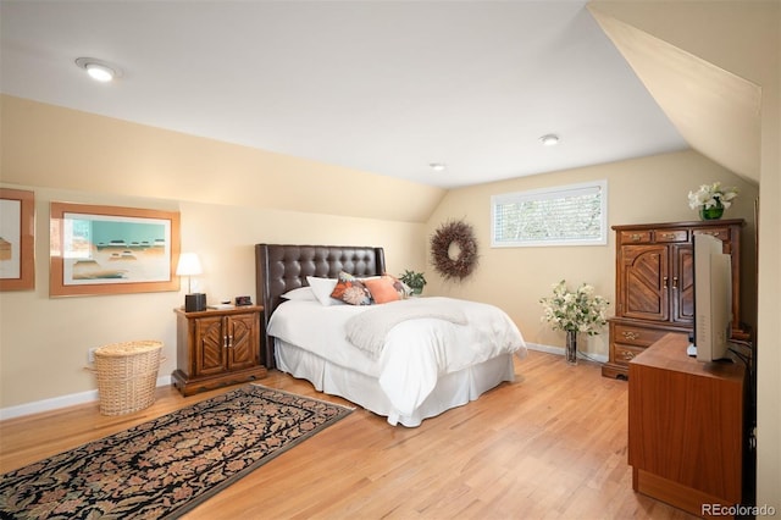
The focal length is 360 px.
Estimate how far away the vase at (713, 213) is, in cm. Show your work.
Opposite edges: (700, 213), (724, 211)
Physical size: about 22.1 cm
Apparent size = sqrt((724 - 700)^2 + (213 - 211)^2) = 24 px
Depth = focal length * physical size / apparent size = 360 * 22.1 / 24 = 331.5 cm
